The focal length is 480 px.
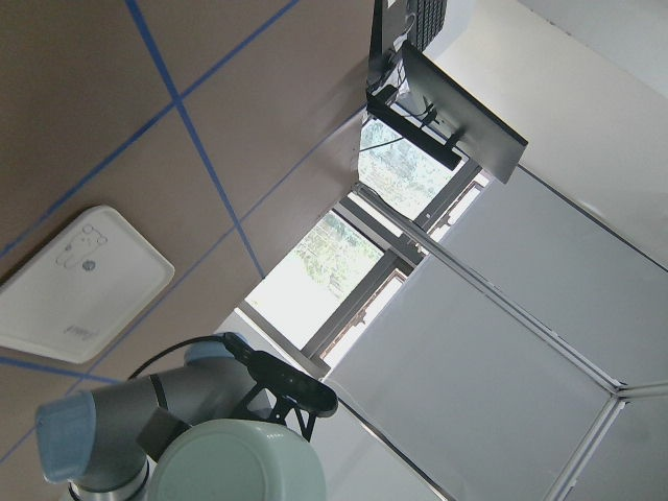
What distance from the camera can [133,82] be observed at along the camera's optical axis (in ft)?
1.693

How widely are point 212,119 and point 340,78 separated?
1.056 ft

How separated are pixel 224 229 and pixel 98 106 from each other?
1.299 feet

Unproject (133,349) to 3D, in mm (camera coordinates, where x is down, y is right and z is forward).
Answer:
(173, -360, 868)

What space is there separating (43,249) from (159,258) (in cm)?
20.0

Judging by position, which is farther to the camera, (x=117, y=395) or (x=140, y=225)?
(x=140, y=225)

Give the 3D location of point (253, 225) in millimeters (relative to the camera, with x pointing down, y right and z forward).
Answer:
(-53, -161, 964)

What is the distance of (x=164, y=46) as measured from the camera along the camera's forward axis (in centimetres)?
52.2

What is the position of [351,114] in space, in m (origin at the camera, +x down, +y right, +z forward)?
(-0.292, 0.036, 1.023)

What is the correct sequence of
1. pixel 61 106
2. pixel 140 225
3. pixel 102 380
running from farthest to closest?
pixel 102 380
pixel 140 225
pixel 61 106

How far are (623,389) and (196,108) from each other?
4.353 ft

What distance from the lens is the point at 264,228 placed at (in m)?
1.009

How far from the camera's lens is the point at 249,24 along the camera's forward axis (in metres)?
0.607

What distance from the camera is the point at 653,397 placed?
1.309 metres

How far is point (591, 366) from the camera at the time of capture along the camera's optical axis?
1330mm

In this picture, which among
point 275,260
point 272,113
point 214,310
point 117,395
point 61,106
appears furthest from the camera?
point 275,260

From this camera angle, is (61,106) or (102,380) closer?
(61,106)

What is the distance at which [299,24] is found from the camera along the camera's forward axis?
2.253 feet

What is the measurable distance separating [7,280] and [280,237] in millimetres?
617

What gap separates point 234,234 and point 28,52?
1.739 ft

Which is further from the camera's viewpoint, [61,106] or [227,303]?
[227,303]

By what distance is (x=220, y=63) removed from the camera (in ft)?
1.991

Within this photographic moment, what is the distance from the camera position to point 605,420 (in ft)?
5.069
